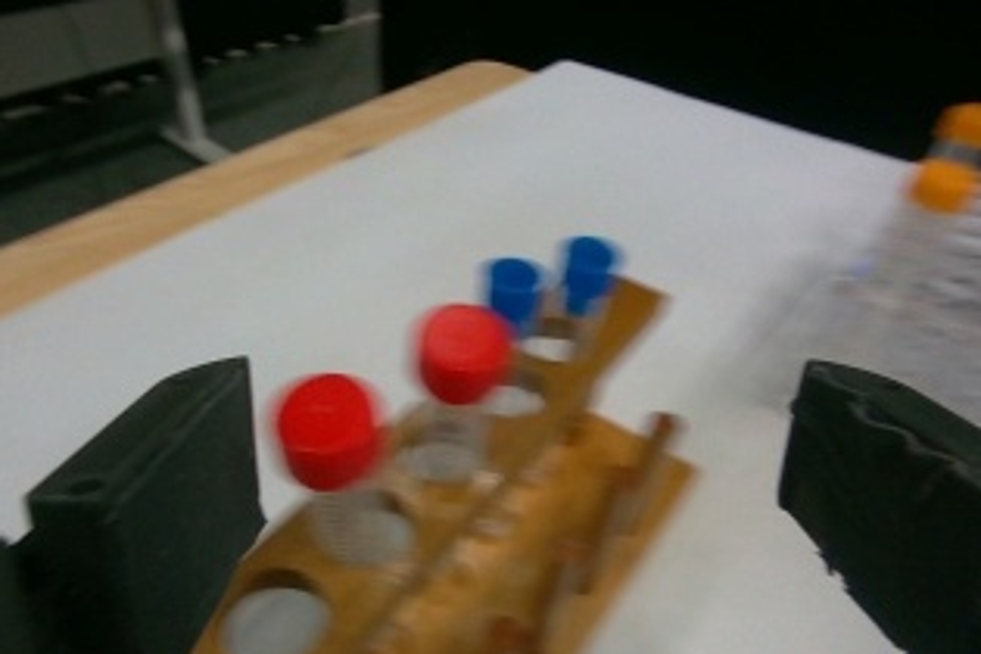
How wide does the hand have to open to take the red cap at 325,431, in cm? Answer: Approximately 2 cm
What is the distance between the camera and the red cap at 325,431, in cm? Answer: Approximately 12 cm
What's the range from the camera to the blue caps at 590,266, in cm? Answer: Approximately 18 cm
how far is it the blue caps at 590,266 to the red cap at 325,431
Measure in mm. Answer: Approximately 94 mm
